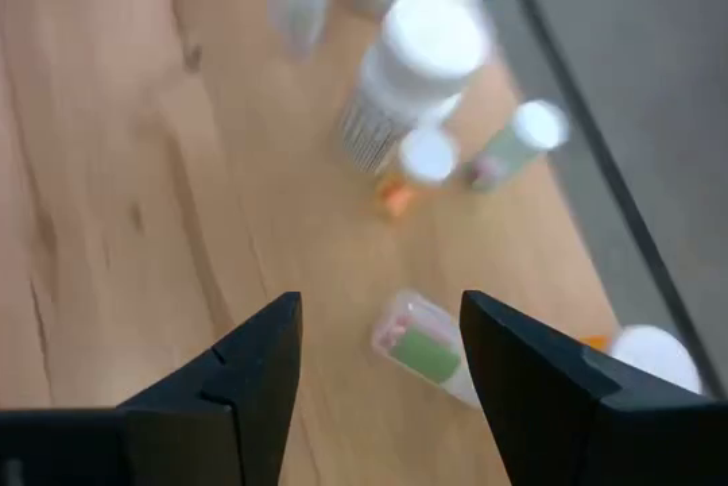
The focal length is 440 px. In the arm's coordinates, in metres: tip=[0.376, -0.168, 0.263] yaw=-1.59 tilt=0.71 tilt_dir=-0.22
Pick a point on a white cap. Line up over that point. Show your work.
White cap: pixel (426, 149)
Going straight down, the gripper lands at: (329, 352)
Offset right in the image ~ 0.033 m
Offset up in the image ~ 0.085 m
Image right, in the arm's axes = (cos(yaw), sin(yaw)) = (cos(-1.59), sin(-1.59)) = (-0.019, -1.000)
Image up, in the arm's axes = (-sin(yaw), cos(yaw)) = (1.000, -0.019)
Move = offset right * image right + offset up * image up = 0.033 * (-0.019, -1.000) + 0.085 * (1.000, -0.019) = (0.084, -0.035) m
New position = tip + move = (0.376, -0.168) + (0.084, -0.035) = (0.460, -0.203) m
Distance to move = sqrt(0.084**2 + (-0.035)**2) = 0.091 m
Lined up to begin with (within 0.02 m)? 0.091 >= 0.02, so no
